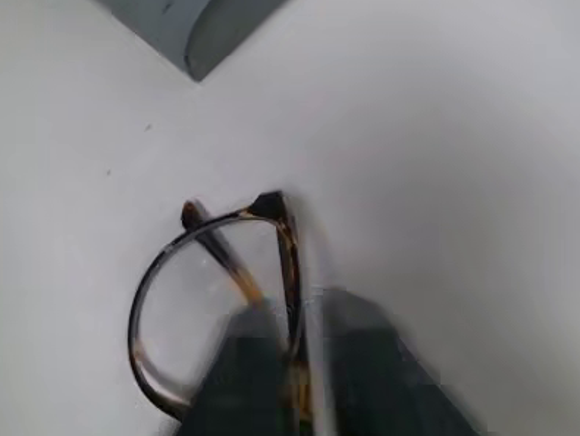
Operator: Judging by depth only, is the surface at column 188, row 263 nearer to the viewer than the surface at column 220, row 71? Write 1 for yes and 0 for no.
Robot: 1
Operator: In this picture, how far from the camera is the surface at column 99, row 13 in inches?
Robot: 7.1 inches.
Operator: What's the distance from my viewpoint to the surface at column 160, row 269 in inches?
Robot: 5.9 inches.
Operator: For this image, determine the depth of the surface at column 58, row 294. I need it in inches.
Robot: 5.8 inches.
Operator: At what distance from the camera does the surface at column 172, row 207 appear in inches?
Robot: 6.1 inches.
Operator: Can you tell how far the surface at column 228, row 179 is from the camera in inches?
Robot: 6.3 inches.
